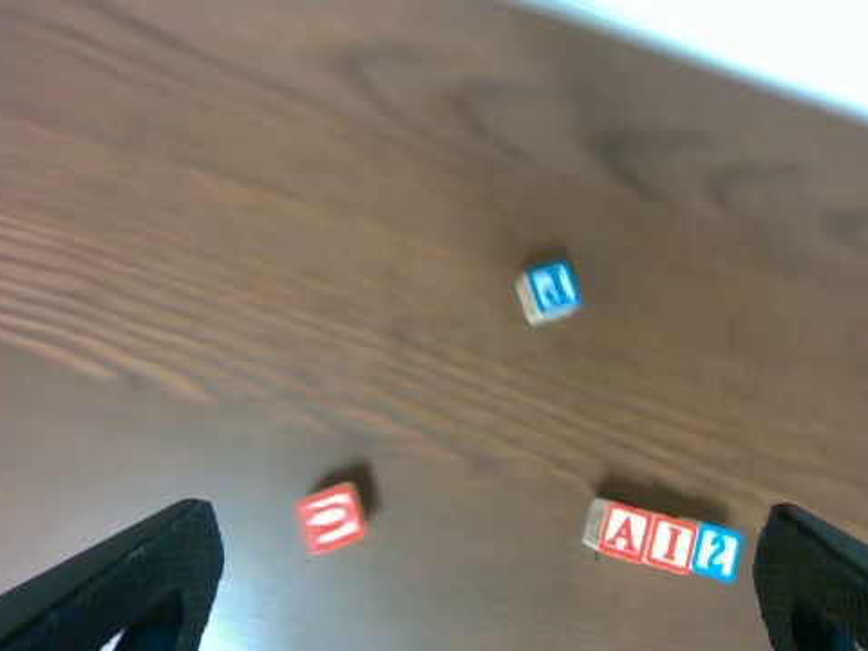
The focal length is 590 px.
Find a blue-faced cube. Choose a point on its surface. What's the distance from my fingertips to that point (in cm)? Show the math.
Where the fingertips would meet: pixel (478, 534), depth ≈ 9.5 cm
Blue-faced cube: pixel (548, 290), depth ≈ 37.5 cm
Forward = object depth − fingertip depth = 37.5 − 9.5 = 28.0 cm
Right of the fingertips ≈ 4.2 cm
Down from the fingertips ≈ -5.7 cm
Straight-line distance = √(forward² + right² + down²) = √(28.0² + 4.2² + (-5.7)²) = 28.9 cm
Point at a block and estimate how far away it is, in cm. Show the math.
Position in the image: (331, 521)
Edge pixels: (302, 528), (362, 508)
Size in pixels = √((362 − 302)² + (528 − 508)²) = 63 px
Actual size ≈ 3.5 cm
Distance = focal length × actual size ÷ size in pixels = 590 × 3.5 ÷ 63 = 32.8 cm
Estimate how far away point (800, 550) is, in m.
0.08
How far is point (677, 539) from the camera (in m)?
0.36
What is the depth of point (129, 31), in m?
0.39
